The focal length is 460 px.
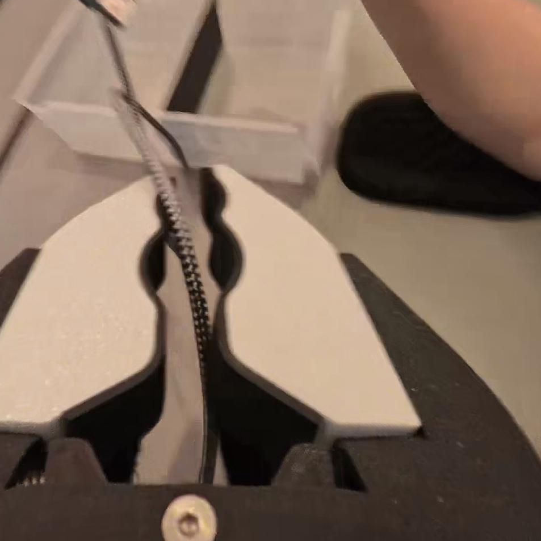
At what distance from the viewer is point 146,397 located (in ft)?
0.237

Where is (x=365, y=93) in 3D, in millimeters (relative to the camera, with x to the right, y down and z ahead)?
(96, -192, 488)

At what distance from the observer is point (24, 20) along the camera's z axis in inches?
23.40

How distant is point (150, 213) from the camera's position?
102mm

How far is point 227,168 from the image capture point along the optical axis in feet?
0.398

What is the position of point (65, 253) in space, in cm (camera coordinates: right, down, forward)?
(-4.3, -0.4, 8.8)

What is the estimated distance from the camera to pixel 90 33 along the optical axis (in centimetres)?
47.4

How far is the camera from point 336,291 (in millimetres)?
90

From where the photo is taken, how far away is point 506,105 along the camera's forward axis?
358 millimetres

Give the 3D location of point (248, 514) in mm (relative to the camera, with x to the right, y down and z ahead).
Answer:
(-3, 26, 55)

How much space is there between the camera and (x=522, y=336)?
391mm

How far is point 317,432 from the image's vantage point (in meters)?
0.069
